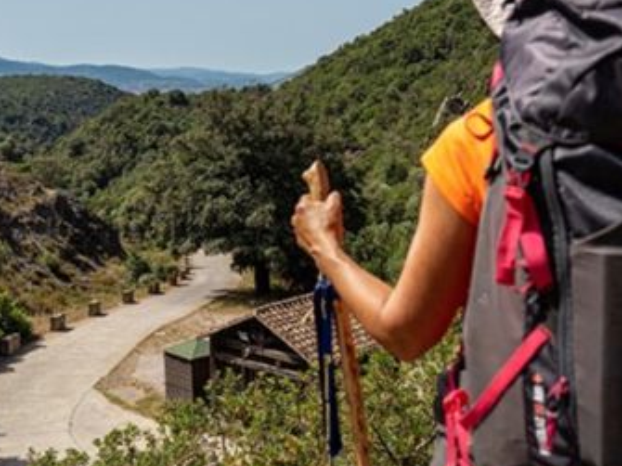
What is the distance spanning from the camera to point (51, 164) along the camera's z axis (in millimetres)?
70049

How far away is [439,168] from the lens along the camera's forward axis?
1484mm

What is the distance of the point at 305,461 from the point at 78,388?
14.1 m

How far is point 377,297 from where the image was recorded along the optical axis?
1.68 metres

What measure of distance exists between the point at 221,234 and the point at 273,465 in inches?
847

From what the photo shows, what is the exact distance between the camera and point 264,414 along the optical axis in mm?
7775

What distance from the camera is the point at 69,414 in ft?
59.4

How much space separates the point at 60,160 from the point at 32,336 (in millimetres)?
55818

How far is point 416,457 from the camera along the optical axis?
7.27 metres

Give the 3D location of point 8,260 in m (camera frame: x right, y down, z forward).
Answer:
(-11.27, 1.03, 31.18)

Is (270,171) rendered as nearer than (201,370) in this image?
No

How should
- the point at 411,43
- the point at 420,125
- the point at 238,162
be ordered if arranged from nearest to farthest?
the point at 238,162
the point at 420,125
the point at 411,43

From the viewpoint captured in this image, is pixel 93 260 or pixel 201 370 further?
pixel 93 260

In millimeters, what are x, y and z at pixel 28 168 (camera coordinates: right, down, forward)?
(-20032, -4631, 59231)

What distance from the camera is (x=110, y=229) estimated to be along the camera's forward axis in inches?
1692

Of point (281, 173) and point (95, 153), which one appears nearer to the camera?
point (281, 173)

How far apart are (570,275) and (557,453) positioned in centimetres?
30

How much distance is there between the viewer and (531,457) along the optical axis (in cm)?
139

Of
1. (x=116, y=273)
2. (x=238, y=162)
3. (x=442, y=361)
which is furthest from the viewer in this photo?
(x=116, y=273)

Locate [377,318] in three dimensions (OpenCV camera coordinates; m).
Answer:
(0.13, 0.17, 1.63)

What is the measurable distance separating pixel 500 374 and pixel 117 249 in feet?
136

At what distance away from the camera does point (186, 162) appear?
1172 inches

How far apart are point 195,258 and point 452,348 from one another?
121ft
